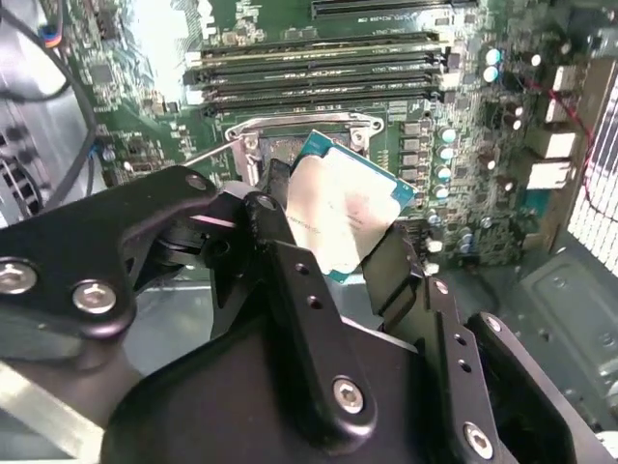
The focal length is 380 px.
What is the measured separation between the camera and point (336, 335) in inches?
2.85

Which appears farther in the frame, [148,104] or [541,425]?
[148,104]

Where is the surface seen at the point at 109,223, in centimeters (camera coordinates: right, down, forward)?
(-3.9, -0.1, 7.6)

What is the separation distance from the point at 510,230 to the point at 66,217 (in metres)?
0.289

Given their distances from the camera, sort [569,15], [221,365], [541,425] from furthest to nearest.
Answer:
[569,15], [541,425], [221,365]

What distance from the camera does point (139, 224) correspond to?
0.080 metres

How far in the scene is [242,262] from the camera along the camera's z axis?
0.106 metres

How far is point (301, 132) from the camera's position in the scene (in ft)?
0.815

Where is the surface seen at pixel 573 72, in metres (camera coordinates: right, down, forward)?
(0.150, -0.089, 0.214)

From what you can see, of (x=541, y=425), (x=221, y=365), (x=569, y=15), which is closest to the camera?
(x=221, y=365)

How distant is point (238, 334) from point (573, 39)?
25.3cm

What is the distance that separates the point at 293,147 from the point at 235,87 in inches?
2.02

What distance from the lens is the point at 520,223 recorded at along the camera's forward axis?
0.273m

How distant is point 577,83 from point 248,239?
22.3cm

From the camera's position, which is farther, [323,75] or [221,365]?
[323,75]

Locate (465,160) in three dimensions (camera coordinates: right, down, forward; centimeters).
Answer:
(10.8, -4.7, 26.0)

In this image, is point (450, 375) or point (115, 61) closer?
point (450, 375)

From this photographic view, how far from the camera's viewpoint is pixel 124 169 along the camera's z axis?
0.268 meters

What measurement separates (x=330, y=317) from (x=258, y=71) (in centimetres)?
19.4

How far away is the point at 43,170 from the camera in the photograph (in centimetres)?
28.4

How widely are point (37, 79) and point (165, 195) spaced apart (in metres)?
0.233

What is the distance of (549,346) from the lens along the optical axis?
0.218 metres

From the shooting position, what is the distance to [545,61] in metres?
0.223
